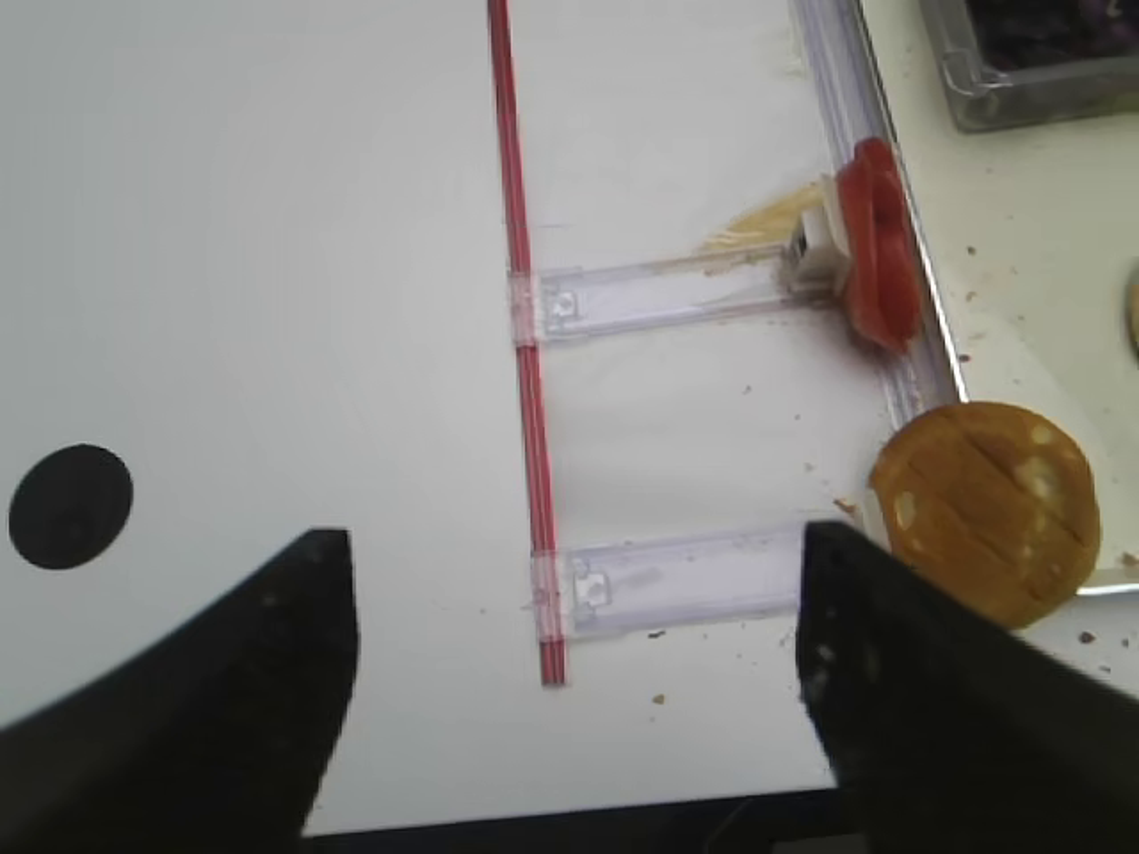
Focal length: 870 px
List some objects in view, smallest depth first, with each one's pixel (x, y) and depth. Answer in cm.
1. round brown cookie: [993, 506]; 32.3 cm
2. red plastic clip: [880, 298]; 35.9 cm
3. clear plastic strip: [737, 575]; 37.3 cm
4. clear plastic container: [1002, 64]; 39.7 cm
5. white tray: [1031, 241]; 40.8 cm
6. black round disc: [75, 502]; 41.5 cm
7. clear plastic strip: [554, 306]; 42.4 cm
8. clear plastic strip: [835, 43]; 45.6 cm

